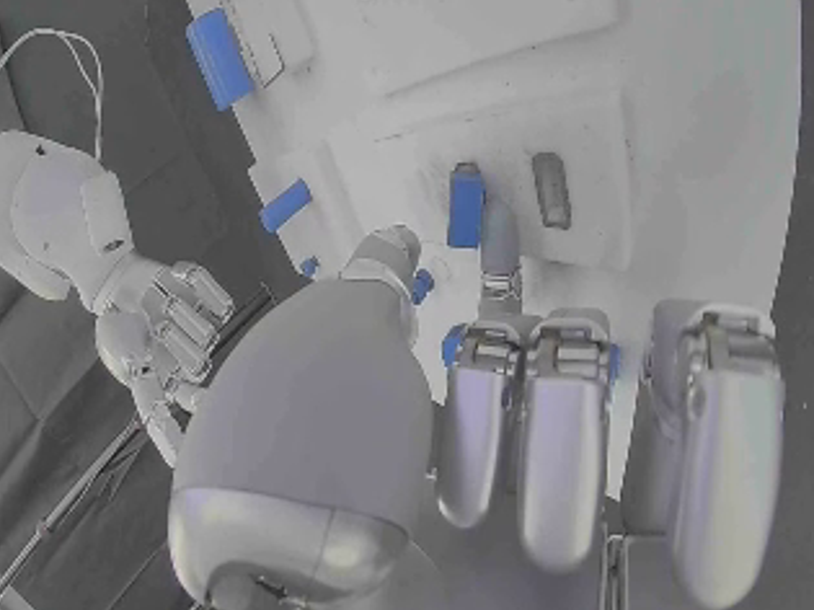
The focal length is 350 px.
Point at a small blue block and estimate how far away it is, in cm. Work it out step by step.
Position in the image: (213, 42)
Endpoints: (202, 17), (236, 98)
Size in the image = √((236 − 202)² + (98 − 17)²) = 88 px
Actual size ≈ 5.7 cm
Distance = focal length × actual size ÷ size in the image = 350 × 5.7 ÷ 88 = 22.7 cm
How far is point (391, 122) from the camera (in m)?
0.17
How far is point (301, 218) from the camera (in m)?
0.28
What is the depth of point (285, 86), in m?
0.22
